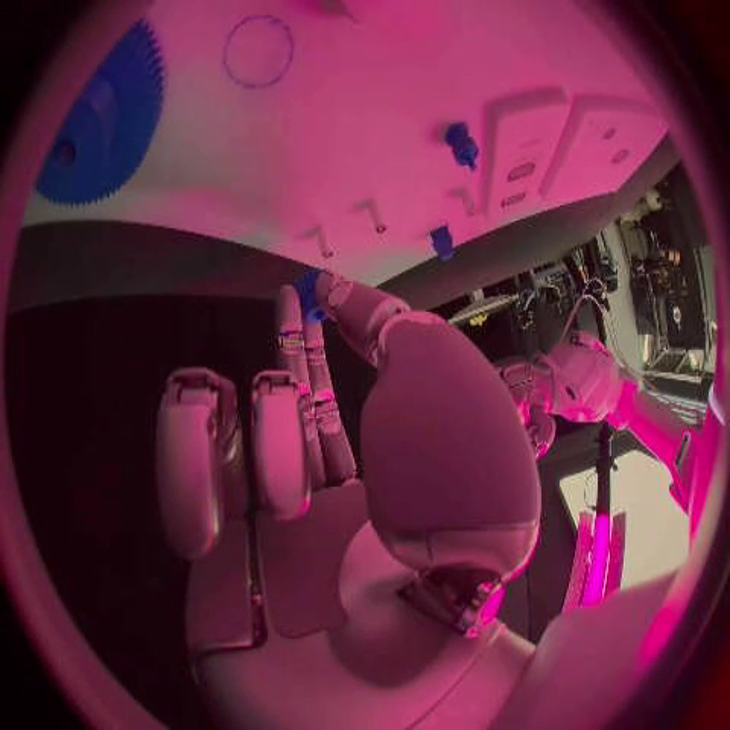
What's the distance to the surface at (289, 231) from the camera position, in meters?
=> approximately 0.132 m
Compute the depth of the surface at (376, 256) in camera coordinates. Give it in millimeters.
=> approximately 211 mm
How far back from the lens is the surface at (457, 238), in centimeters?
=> approximately 21.0 cm
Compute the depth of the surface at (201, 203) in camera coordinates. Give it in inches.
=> approximately 3.0 in
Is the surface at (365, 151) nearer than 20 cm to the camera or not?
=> yes
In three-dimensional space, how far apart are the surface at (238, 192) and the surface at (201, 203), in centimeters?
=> approximately 2.1 cm
